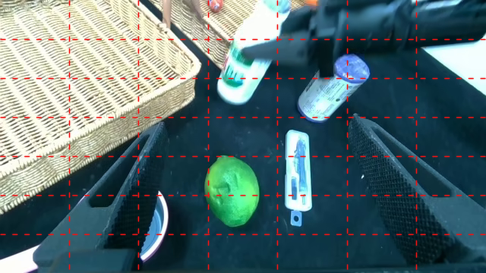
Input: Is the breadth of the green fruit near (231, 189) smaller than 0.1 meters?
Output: Yes
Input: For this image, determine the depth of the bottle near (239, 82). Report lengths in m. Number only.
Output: 0.304
